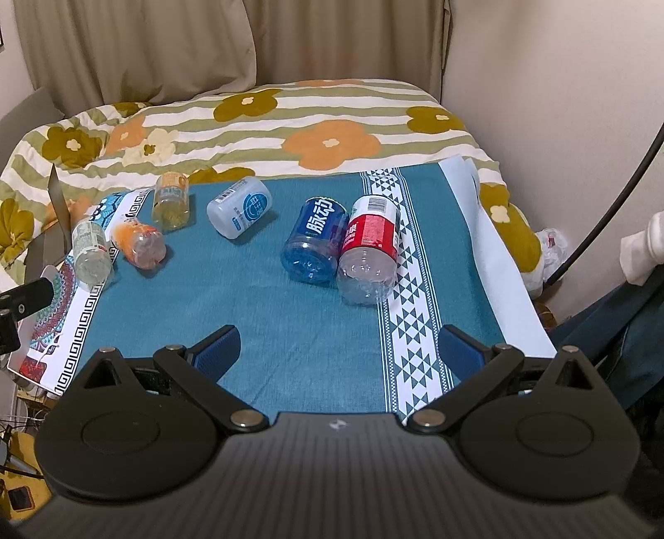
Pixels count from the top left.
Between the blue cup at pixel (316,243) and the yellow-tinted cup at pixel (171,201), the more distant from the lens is the yellow-tinted cup.
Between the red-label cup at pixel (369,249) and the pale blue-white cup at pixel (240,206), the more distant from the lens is the pale blue-white cup.
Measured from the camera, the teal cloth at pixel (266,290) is 14.3 inches away.
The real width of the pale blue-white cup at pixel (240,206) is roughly 2.4 inches.
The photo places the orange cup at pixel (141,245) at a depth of 13.7 inches.
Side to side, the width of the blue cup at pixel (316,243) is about 2.3 inches.
